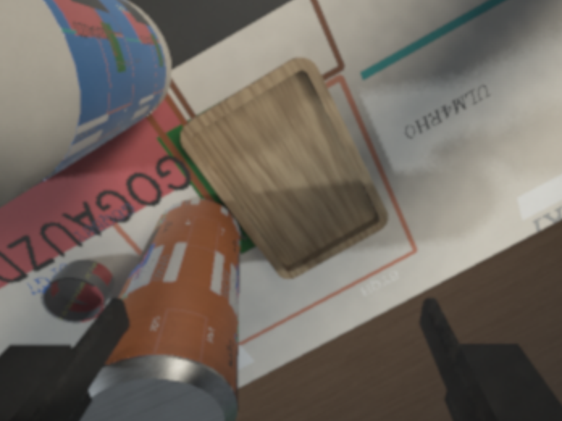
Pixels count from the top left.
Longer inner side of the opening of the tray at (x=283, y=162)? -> 11 cm
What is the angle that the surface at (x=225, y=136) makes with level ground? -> 0°
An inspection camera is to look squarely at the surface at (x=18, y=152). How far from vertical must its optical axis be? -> 65°
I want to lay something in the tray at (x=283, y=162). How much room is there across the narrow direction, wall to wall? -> 7 cm
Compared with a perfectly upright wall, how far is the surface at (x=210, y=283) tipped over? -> 0°
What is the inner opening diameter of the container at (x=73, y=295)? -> 3 cm
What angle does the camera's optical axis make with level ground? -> 65°
